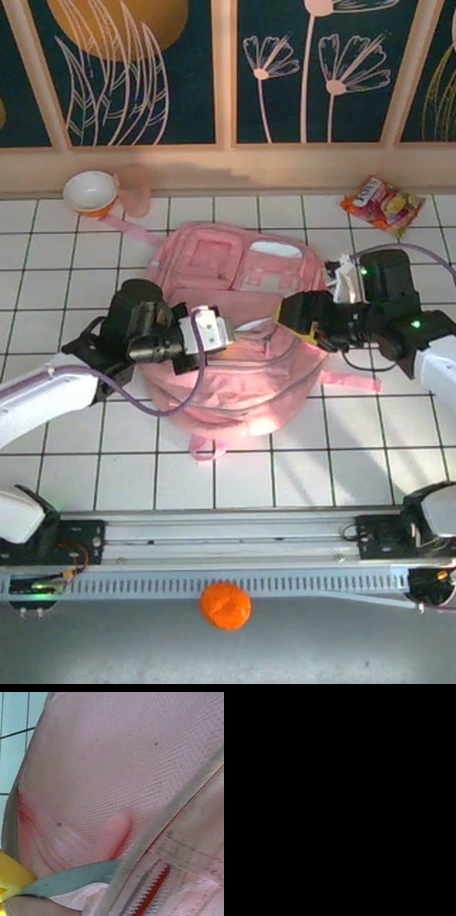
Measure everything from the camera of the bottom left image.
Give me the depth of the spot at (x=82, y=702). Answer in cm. Maybe 26.0 centimeters.
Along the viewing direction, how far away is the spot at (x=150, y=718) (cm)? Approximately 20.8 centimeters.
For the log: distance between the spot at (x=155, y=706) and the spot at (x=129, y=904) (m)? Estimated: 0.127 meters.
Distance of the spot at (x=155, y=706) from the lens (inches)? 8.1 inches from the camera.
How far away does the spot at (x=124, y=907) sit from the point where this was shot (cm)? Approximately 12.2 centimeters.
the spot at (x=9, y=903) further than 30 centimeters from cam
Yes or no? No
